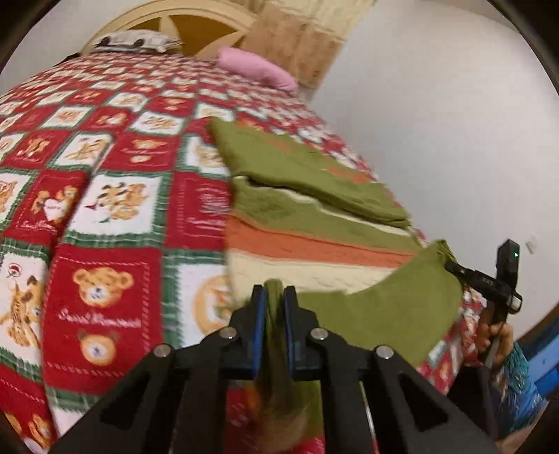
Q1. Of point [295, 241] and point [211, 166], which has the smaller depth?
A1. point [295, 241]

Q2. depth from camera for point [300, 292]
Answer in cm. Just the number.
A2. 15.0

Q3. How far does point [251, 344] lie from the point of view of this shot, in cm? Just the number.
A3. 7.3

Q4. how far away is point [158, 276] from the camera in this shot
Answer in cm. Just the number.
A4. 11.8

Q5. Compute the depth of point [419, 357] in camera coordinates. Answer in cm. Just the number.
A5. 14.3

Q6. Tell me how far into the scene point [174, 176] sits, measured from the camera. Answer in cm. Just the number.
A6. 18.2

